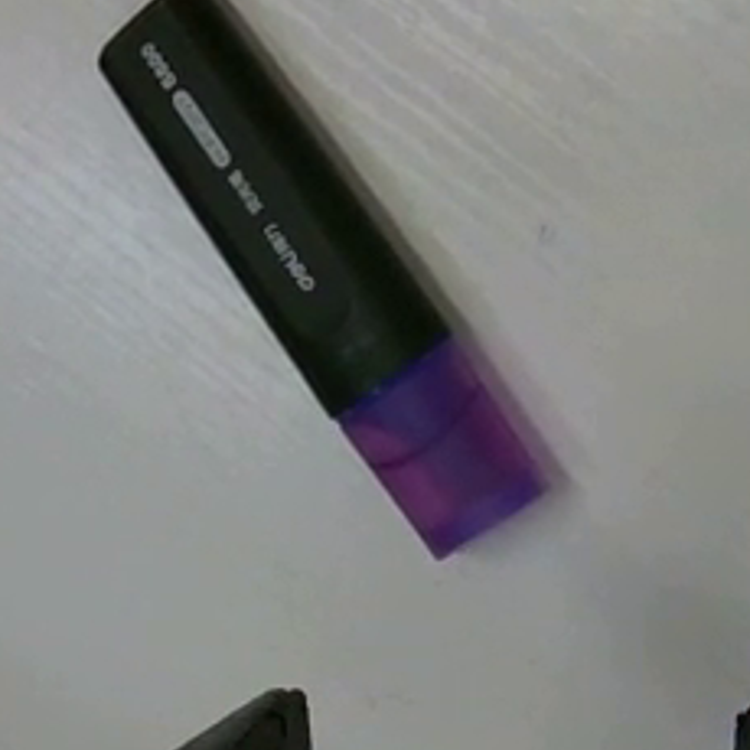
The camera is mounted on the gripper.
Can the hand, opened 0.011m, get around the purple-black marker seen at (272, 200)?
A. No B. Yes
A.
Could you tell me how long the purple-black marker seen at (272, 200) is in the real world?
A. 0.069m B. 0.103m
B.
